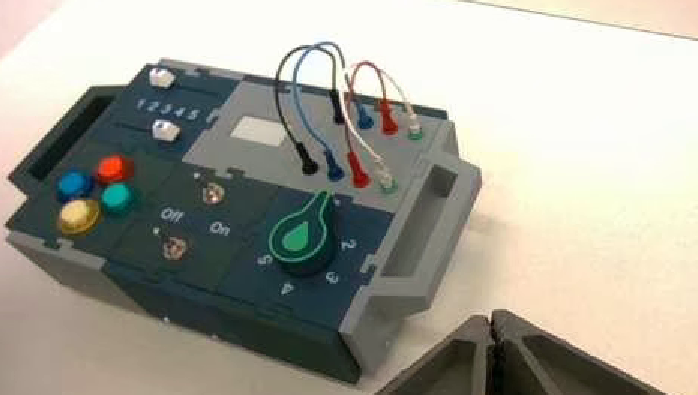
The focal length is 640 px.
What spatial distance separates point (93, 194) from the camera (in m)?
0.567

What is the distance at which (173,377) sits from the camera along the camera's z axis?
543 millimetres

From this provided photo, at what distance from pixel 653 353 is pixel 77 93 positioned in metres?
0.696

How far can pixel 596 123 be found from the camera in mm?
595

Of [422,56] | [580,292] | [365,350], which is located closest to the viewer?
[365,350]

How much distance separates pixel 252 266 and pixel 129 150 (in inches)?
7.20

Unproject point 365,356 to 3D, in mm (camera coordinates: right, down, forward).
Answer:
(13, 114, 458)

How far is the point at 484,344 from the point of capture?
0.369 ft

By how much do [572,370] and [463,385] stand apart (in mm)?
19

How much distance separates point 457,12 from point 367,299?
43.9 centimetres

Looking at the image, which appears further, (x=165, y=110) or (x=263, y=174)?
(x=165, y=110)

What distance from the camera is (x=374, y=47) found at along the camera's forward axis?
74.4 centimetres

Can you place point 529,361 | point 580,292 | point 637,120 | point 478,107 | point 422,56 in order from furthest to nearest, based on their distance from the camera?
point 422,56 > point 478,107 > point 637,120 > point 580,292 > point 529,361

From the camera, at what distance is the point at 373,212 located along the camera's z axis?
0.482 metres

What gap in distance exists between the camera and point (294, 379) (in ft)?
1.686

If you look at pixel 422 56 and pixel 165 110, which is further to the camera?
pixel 422 56

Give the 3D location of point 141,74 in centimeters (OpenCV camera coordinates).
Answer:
(-19.2, -11.6, 65.1)

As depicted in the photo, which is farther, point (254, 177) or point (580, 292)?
point (254, 177)

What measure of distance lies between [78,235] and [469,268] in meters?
0.312

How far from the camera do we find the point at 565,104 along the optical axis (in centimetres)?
62.1

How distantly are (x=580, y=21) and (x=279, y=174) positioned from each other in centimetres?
39.5

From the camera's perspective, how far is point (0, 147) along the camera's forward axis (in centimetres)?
78.2

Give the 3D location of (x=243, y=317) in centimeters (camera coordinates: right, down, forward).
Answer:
(-7.1, 8.5, 46.2)
